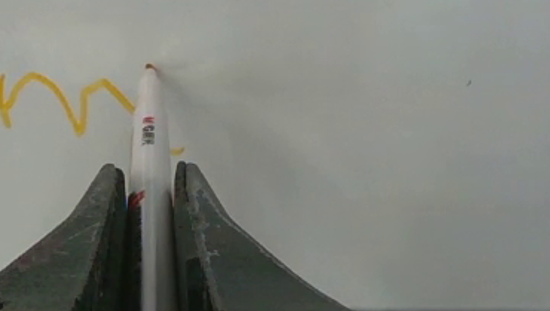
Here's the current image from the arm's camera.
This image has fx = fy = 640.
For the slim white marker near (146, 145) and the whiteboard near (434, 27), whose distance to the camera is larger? The whiteboard, it's more distant.
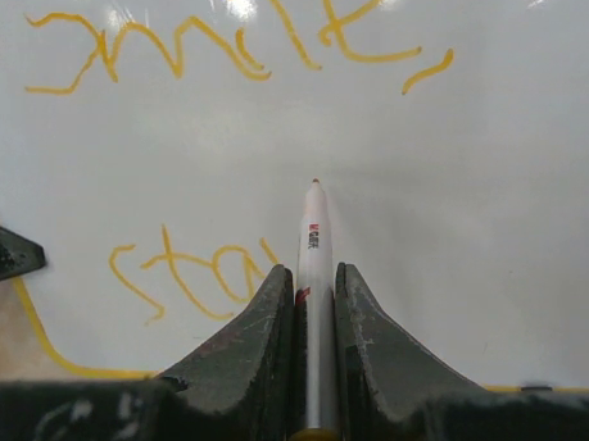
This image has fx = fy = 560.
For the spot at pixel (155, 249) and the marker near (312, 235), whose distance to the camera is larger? The spot at pixel (155, 249), it's more distant.
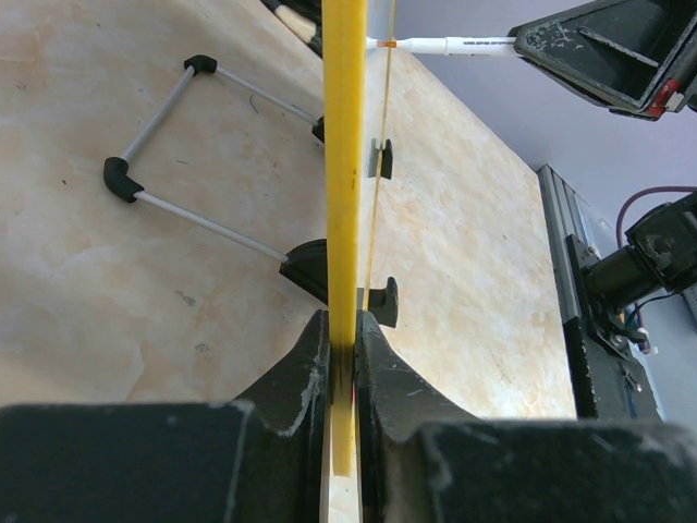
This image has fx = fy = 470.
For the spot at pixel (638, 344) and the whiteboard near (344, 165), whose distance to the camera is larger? The spot at pixel (638, 344), it's more distant.
